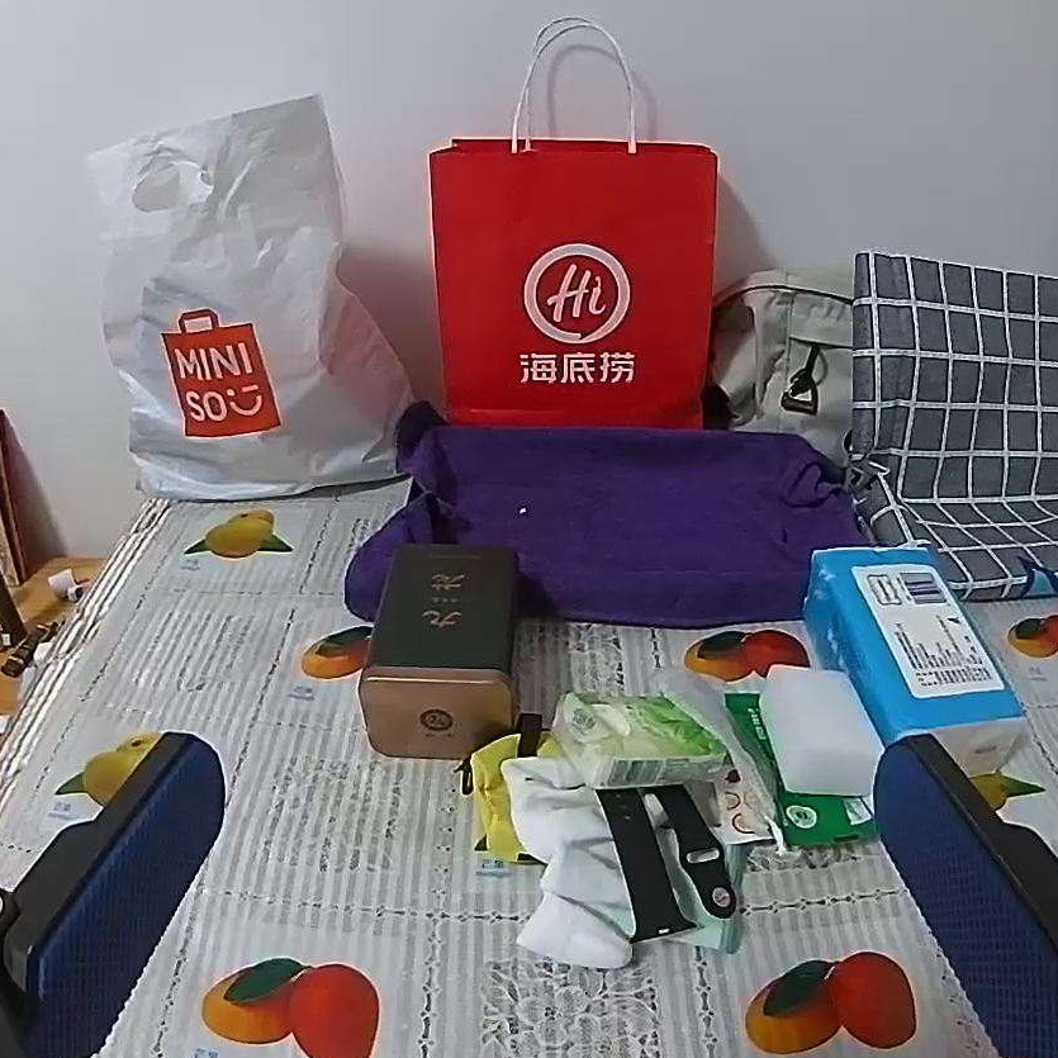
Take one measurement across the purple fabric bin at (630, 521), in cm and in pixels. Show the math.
True size ≈ 35.0 cm
Edges: (393, 513), (862, 526)
Size in pixels = √((862 − 393)² + (526 − 513)²) = 469 px
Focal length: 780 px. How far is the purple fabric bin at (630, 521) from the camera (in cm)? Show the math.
Distance from the camera = focal length × true size ÷ size in pixels = 780 × 35.0 ÷ 469 = 58.2 cm
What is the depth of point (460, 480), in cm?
65.4
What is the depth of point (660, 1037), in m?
0.285
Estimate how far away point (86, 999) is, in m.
0.063
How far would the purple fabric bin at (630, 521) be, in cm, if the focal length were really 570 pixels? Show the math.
Distance from the camera = focal length × true size ÷ size in pixels = 570 × 35.0 ÷ 469 = 42.5 cm
